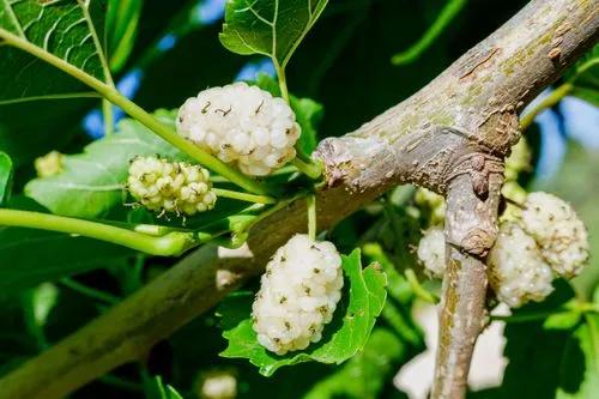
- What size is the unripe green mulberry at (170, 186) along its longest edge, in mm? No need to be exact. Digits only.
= 16
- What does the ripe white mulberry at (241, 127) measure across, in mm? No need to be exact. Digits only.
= 15
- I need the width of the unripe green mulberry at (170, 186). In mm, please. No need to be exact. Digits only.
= 9
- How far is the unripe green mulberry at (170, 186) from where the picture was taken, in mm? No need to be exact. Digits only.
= 251
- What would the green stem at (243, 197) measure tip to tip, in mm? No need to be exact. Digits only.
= 13
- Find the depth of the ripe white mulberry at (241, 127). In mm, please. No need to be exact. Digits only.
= 254
